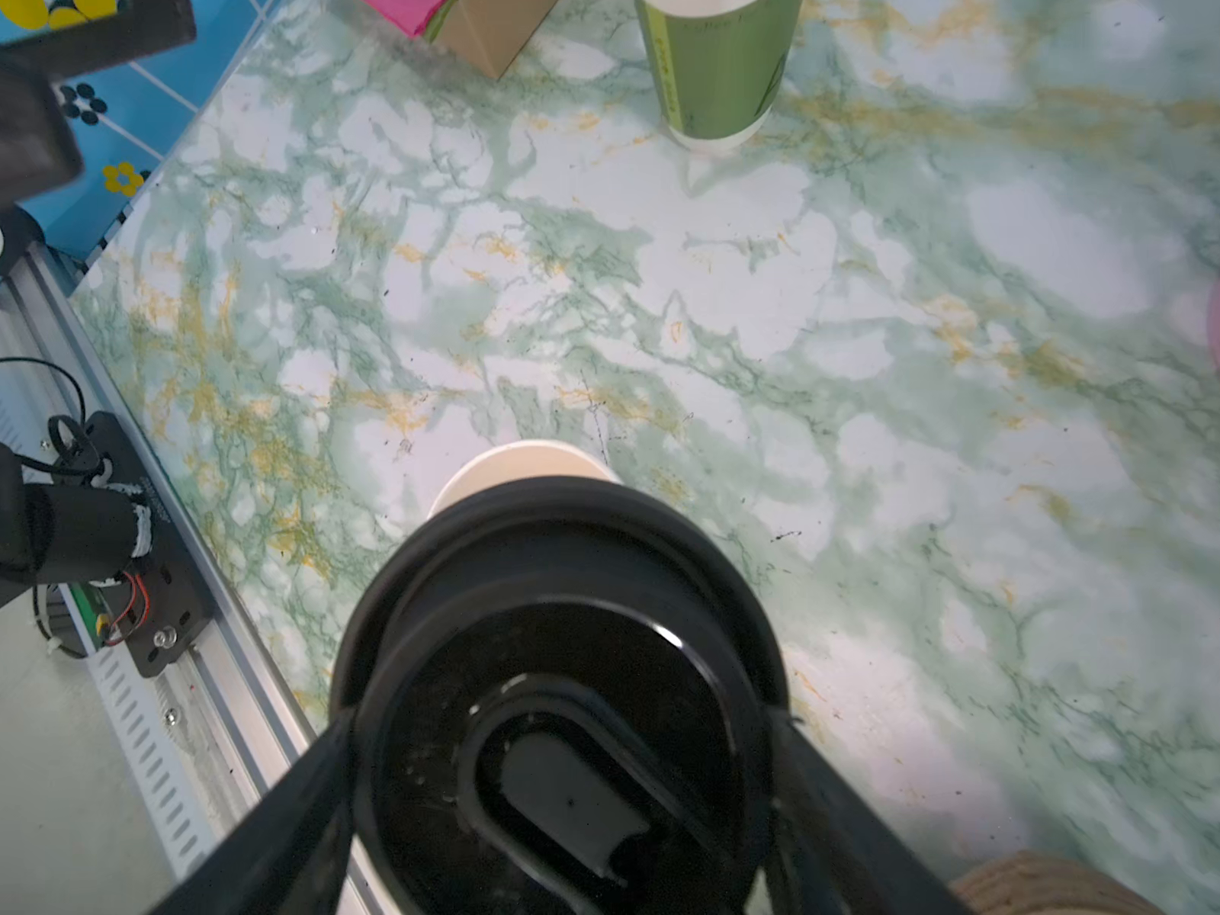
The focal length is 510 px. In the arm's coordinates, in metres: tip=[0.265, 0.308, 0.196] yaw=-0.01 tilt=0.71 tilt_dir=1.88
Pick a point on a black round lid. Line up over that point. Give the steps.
Black round lid: pixel (563, 657)
Where the gripper would land: (543, 739)
Gap right in the picture: about 0.007 m
Gap up in the picture: about 0.016 m
Picture right, in the arm's axes = (cos(yaw), sin(yaw)) = (cos(-0.01), sin(-0.01)) = (1.000, -0.010)
Picture up, in the arm's axes = (-sin(yaw), cos(yaw)) = (0.010, 1.000)
Move = gap right * picture right + gap up * picture up = 0.007 * (1.000, -0.010) + 0.016 * (0.010, 1.000) = (0.007, 0.016) m
New position = tip + move = (0.265, 0.308) + (0.007, 0.016) = (0.272, 0.324) m
Distance to move = sqrt(0.007^2 + 0.016^2) = 0.017 m
Lined up already (within 0.02 m)? 0.017 < 0.02, so yes
